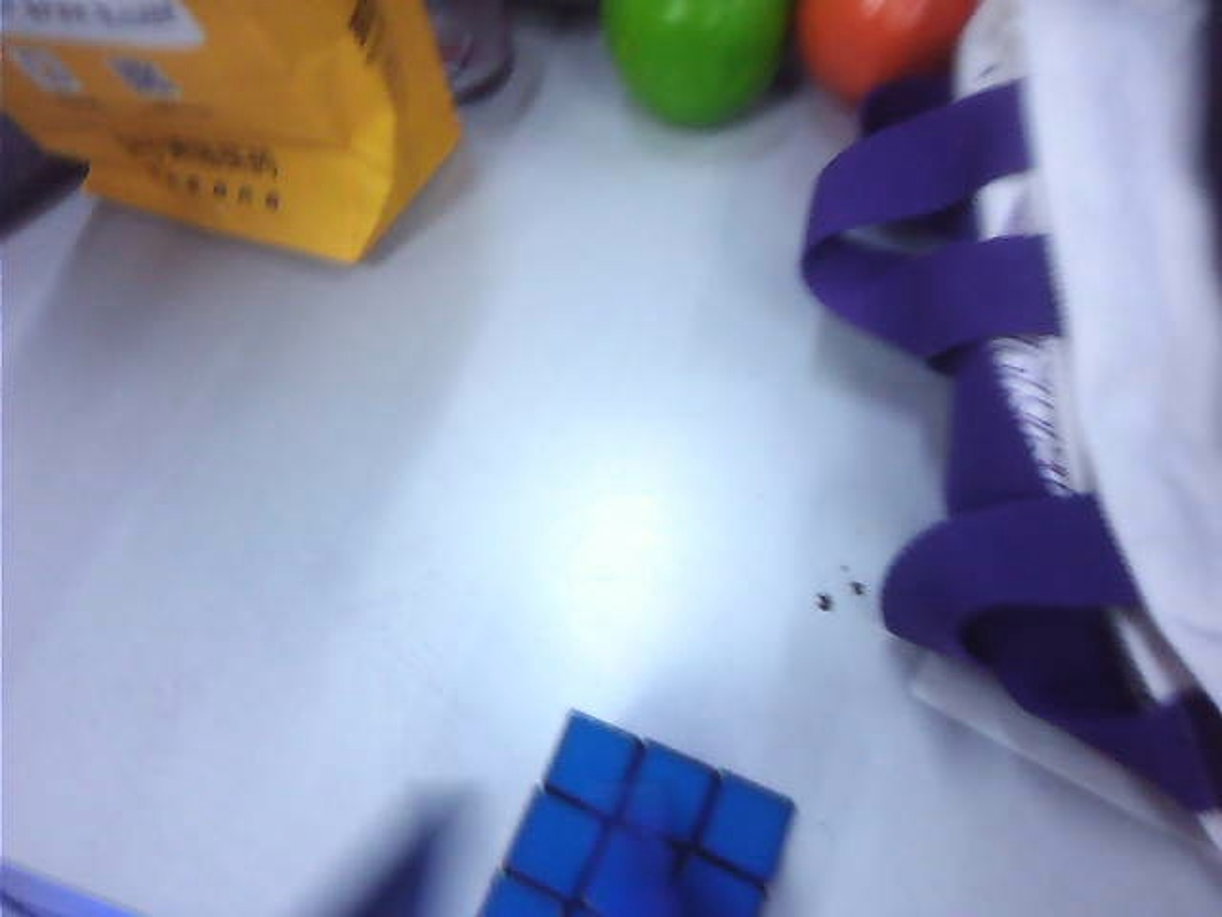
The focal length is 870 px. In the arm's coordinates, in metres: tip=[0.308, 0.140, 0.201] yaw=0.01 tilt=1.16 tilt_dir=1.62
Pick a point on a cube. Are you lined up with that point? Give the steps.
Cube: pixel (749, 820)
Where the gripper would land if it went straight down: below the picture
Gap right in the picture ≈ 0.026 m
Gap up in the picture ≈ 0.021 m
Picture right, in the arm's axes = (cos(yaw), sin(yaw)) = (cos(0.01), sin(0.01)) = (1.000, 0.010)
Picture up, in the arm's axes = (-sin(yaw), cos(yaw)) = (-0.010, 1.000)
Move = gap right × picture right + gap up × picture up = 0.026 × (1.000, 0.010) + 0.021 × (-0.010, 1.000) = (0.026, 0.021) m
New position = tip + move = (0.308, 0.140) + (0.026, 0.021) = (0.334, 0.161) m
Distance to move = √(0.026² + 0.021²) = 0.033 m
Lined up (within 0.02 m)? 0.033 ≥ 0.02, so no
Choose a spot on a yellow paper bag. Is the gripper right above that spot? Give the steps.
Yellow paper bag: pixel (287, 123)
Where the gripper would land if it went straight down: below the picture
Gap right in the picture ≈ -0.128 m
Gap up in the picture ≈ 0.259 m
Picture right, in the arm's axes = (cos(yaw), sin(yaw)) = (cos(0.01), sin(0.01)) = (1.000, 0.010)
Picture up, in the arm's axes = (-sin(yaw), cos(yaw)) = (-0.010, 1.000)
Move = gap right × picture right + gap up × picture up = -0.128 × (1.000, 0.010) + 0.259 × (-0.010, 1.000) = (-0.131, 0.258) m
New position = tip + move = (0.308, 0.140) + (-0.131, 0.258) = (0.177, 0.398) m
Distance to move = √((-0.131)² + 0.258²) = 0.289 m
Lined up (within 0.02 m)? 0.289 ≥ 0.02, so no
